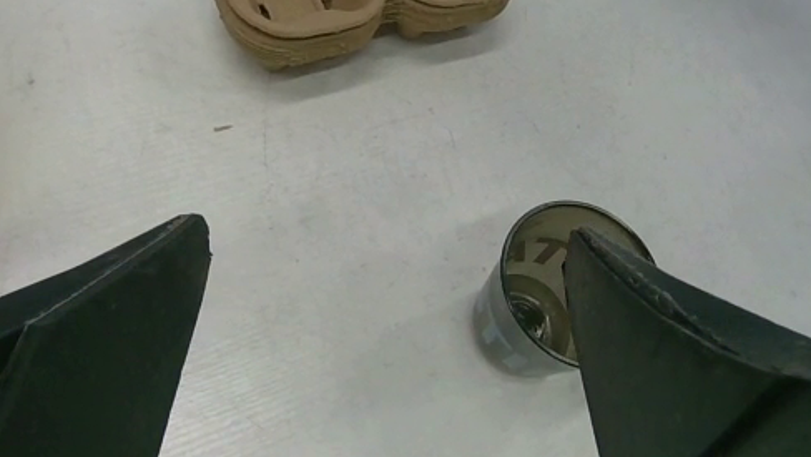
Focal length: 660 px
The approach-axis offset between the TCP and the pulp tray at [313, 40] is 23.2 cm.
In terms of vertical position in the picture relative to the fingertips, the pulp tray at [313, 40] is further up.
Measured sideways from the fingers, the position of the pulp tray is 5.6 cm left.
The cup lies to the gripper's right.
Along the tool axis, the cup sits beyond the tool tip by 11.3 cm.
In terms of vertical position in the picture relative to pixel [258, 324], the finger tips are further up.
